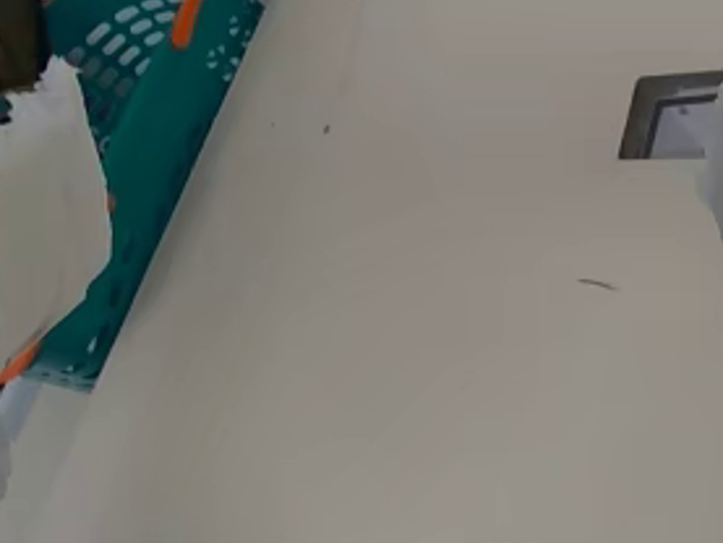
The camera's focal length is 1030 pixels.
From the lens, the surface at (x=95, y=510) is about 681 mm away.
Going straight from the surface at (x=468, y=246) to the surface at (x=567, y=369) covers 103 mm.
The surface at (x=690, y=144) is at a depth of 497 mm.
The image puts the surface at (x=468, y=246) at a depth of 567 mm.
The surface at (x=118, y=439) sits 697 mm from the camera.
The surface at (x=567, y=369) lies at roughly 493 mm from the camera.
